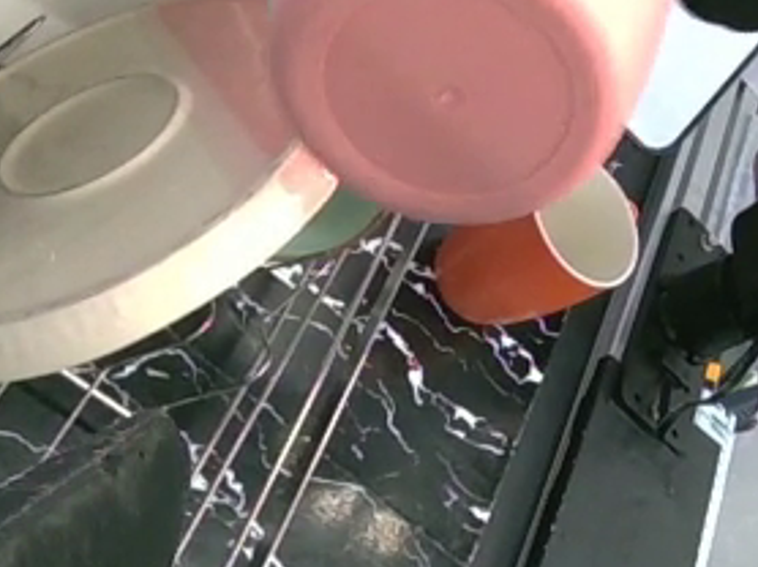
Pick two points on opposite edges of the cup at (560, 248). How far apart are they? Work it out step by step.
Actual size ~ 12.4 cm
Edge pixels: (442, 298), (635, 217)
Size in the image = sqrt((635 - 442)**2 + (298 - 217)**2) = 209 px
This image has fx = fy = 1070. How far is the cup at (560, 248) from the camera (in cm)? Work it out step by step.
Depth = focal length * actual size / size in the image = 1070 * 12.4 / 209 = 63.5 cm
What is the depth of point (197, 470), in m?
0.498
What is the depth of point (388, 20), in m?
0.147
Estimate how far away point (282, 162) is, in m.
0.336
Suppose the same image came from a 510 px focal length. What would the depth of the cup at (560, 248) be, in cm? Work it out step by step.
Depth = focal length * actual size / size in the image = 510 * 12.4 / 209 = 30.3 cm
